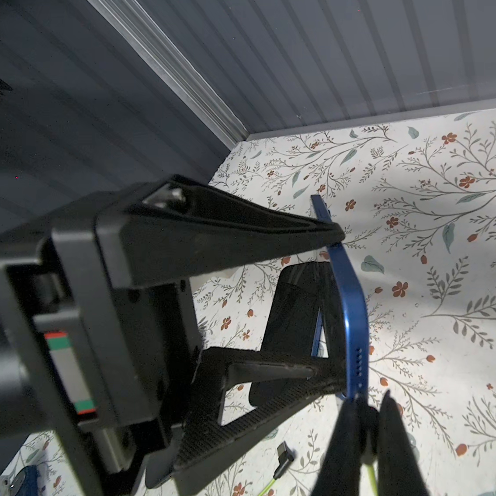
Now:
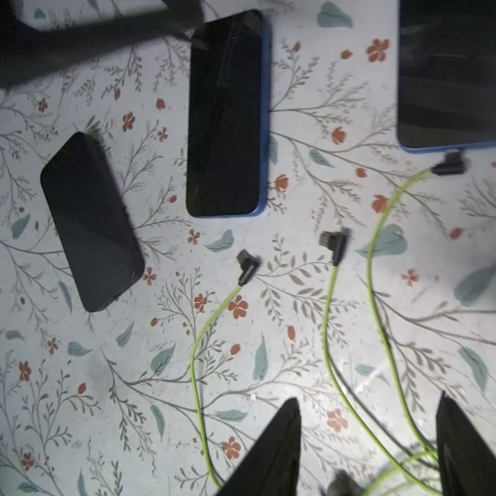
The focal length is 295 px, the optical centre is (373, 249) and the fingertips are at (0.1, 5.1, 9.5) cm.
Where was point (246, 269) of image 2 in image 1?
[282, 462]
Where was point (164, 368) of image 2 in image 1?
out of view
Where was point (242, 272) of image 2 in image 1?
[279, 465]
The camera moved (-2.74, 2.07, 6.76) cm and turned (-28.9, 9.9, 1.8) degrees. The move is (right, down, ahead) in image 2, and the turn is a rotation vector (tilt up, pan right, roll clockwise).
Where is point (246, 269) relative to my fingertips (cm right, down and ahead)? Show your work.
Same point in image 1: (282, 462)
Lens distortion: small, but non-square pixels can throw off triangulation
Depth by eye ≈ 21.5 cm
Right of the camera = (x − centre x) × depth ÷ focal length = (246 − 373) × 21.5 ÷ 295 = -9.3 cm
Down from the camera = (y − centre y) × depth ÷ focal length = (269 − 249) × 21.5 ÷ 295 = 1.5 cm
Offset = (right, down, depth) − fingertips = (-9.3, 1.5, 21.5) − (0.1, 5.1, 9.5) = (-9.4, -3.6, 12.0) cm
Between the fingers? no
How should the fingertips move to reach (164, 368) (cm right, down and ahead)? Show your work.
Same point in image 1: out of view, so can't triangulate
Depth by eye ≈ 23.7 cm
Right of the camera ≈ -16.7 cm
Down from the camera ≈ 8.9 cm
Offset = (right, down, depth) − fingertips = (-16.7, 8.9, 23.7) − (0.1, 5.1, 9.5) = (-16.8, 3.8, 14.2) cm
Between the fingers? no
